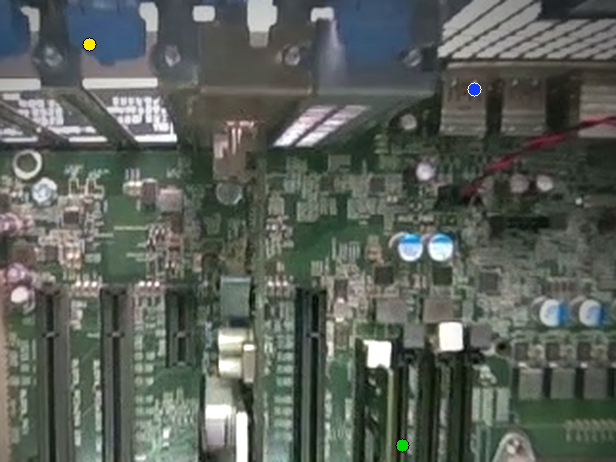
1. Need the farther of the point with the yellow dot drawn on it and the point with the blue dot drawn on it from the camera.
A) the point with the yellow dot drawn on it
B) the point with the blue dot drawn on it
B
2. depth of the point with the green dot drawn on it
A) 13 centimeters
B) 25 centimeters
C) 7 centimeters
B
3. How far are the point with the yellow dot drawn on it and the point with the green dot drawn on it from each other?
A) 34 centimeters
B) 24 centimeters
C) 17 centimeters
C
